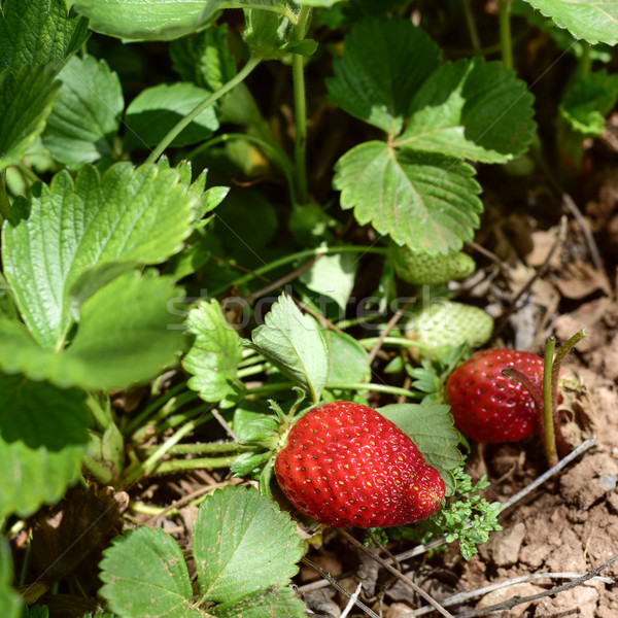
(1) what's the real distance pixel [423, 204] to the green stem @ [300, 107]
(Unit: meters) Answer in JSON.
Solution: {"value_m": 0.044}
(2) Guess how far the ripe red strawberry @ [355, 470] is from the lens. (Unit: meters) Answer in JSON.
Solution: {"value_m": 0.209}
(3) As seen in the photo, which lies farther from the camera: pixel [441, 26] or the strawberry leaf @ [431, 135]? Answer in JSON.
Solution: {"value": "pixel [441, 26]"}
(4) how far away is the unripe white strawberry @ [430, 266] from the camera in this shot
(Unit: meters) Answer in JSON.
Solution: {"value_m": 0.266}
